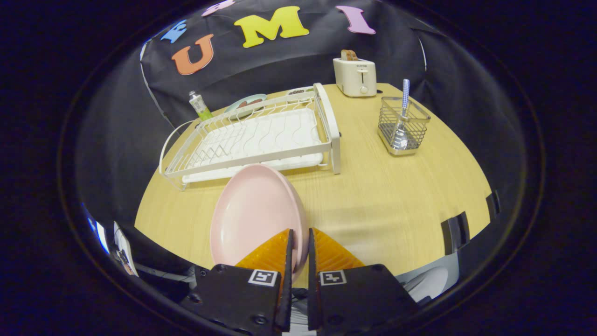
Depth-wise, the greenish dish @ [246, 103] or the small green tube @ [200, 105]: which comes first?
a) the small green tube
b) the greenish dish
a
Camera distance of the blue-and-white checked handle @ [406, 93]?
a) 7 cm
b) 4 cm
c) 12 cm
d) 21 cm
d
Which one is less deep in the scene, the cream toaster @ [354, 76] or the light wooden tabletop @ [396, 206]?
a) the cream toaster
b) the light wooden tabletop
b
